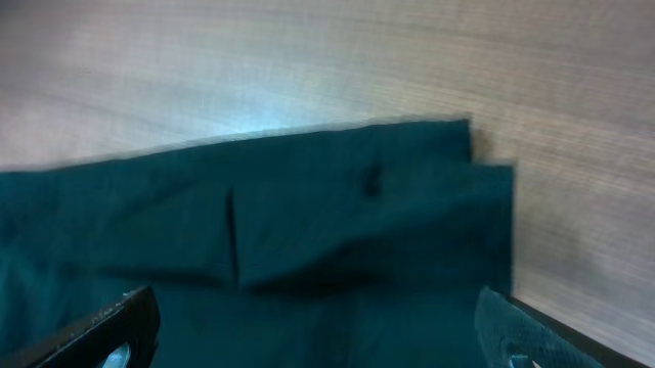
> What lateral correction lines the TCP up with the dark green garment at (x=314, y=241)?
0.7 centimeters left
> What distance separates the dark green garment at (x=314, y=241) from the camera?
Approx. 21.8 centimeters
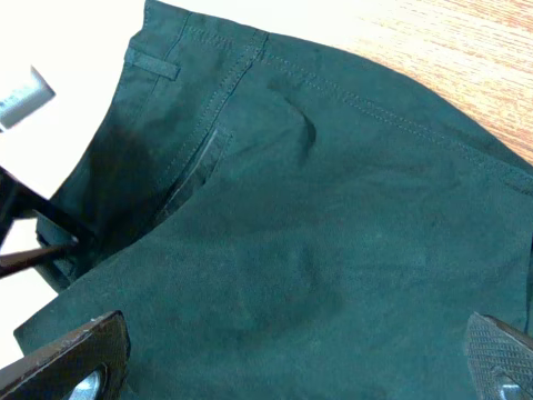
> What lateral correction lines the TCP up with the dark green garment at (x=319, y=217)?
1.0 centimeters right
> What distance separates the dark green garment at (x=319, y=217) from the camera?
Approx. 25.2 centimeters
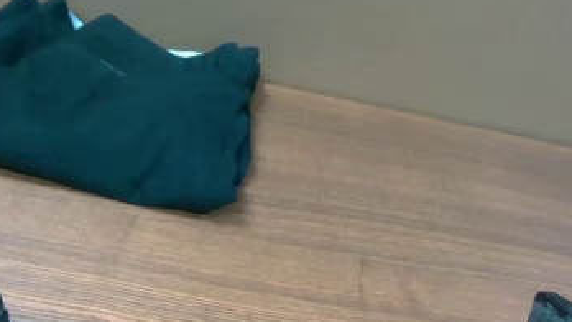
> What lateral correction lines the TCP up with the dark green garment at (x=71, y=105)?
16.3 centimeters left
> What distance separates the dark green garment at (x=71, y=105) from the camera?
Approx. 43.2 centimeters
